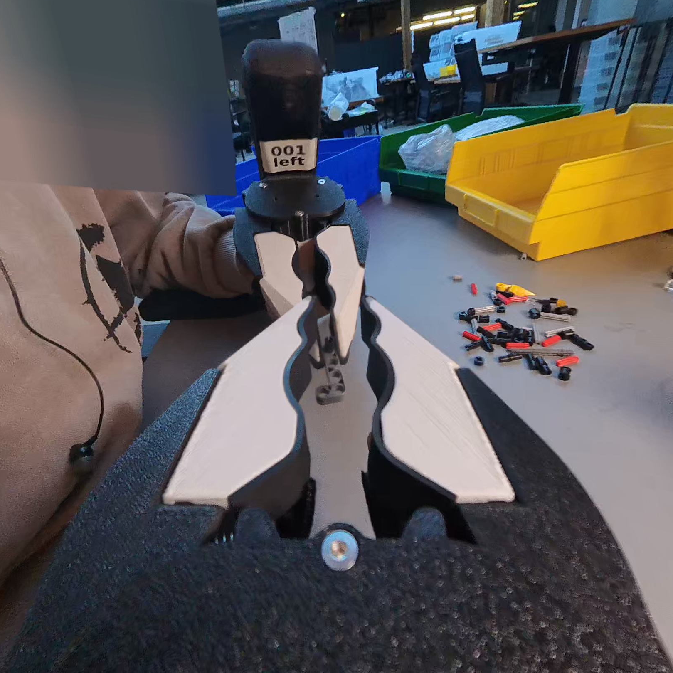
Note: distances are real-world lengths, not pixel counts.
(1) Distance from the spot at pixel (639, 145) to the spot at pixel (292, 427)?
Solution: ~0.684 m
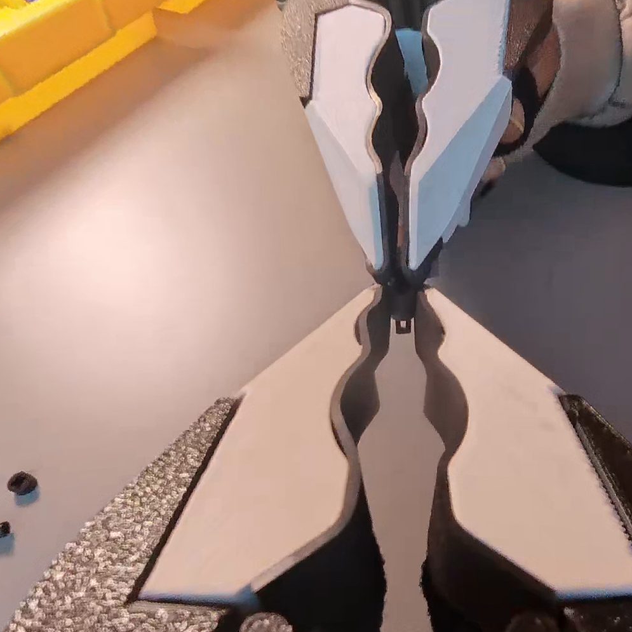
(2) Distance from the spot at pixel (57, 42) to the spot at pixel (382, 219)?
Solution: ~0.263 m
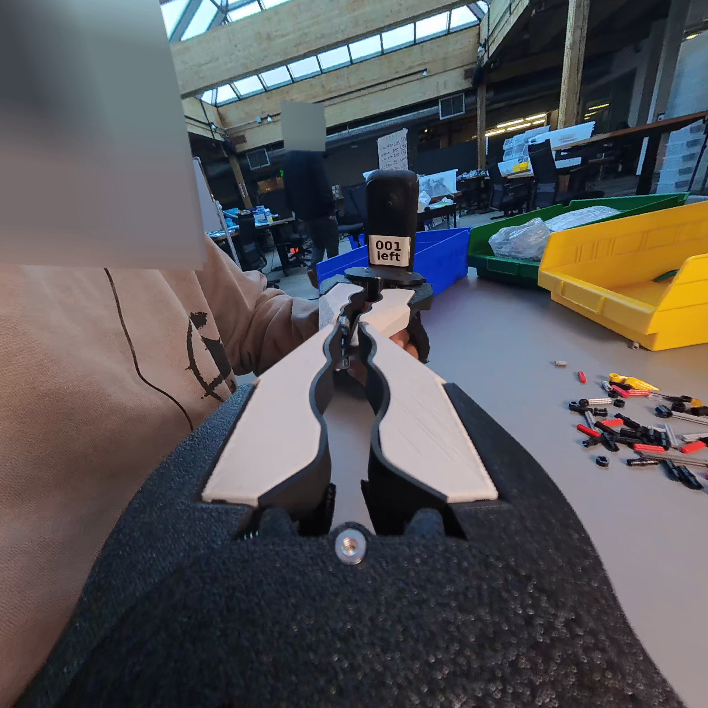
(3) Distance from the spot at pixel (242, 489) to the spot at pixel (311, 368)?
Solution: ~0.045 m
